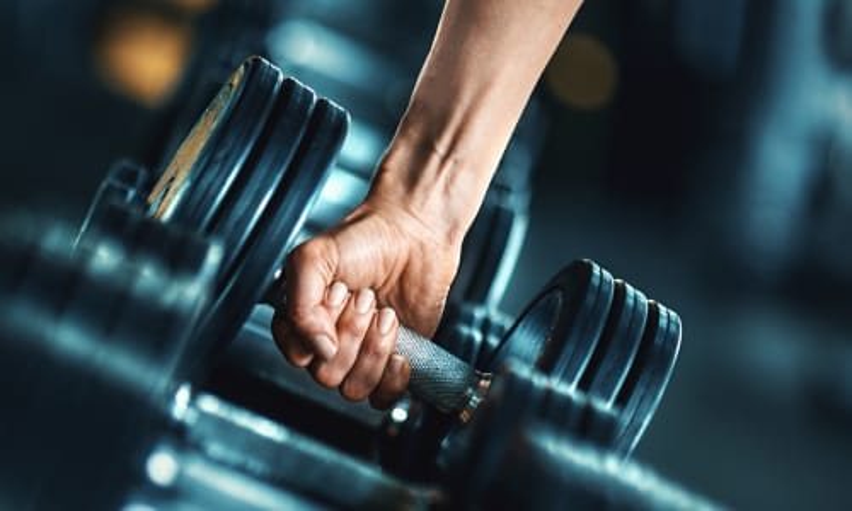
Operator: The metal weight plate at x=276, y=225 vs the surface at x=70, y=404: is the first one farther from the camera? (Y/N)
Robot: Y
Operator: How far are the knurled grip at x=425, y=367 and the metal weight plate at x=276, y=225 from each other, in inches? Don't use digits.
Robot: five inches
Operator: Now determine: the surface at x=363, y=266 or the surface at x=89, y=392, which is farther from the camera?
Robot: the surface at x=363, y=266
